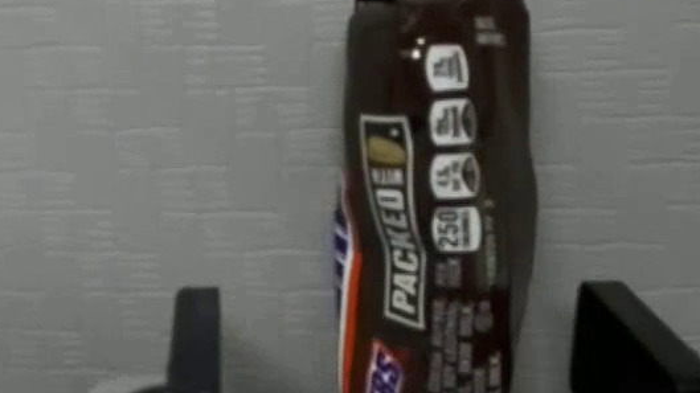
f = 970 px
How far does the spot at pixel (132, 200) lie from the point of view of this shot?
Depth: 187 mm.
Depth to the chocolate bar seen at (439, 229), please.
158 mm from the camera.
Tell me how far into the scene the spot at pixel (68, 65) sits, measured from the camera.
Estimated at 183 mm.
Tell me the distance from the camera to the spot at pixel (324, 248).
190 mm.
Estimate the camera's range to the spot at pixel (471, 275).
It's 159 mm away.
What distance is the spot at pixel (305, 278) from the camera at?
The camera is 191 mm from the spot at pixel (305, 278).
